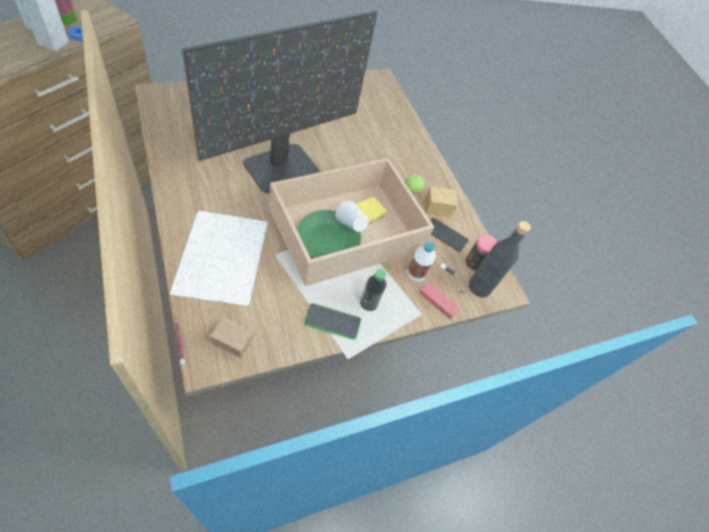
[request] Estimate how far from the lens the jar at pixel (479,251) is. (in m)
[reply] 1.41 meters
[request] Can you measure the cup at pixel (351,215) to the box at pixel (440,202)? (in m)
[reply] 0.33 meters
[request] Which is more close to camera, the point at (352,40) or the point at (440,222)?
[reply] the point at (352,40)
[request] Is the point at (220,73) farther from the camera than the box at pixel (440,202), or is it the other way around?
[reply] the box at pixel (440,202)
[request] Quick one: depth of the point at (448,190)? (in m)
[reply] 1.58 meters
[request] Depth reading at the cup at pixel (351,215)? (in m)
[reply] 1.40 meters
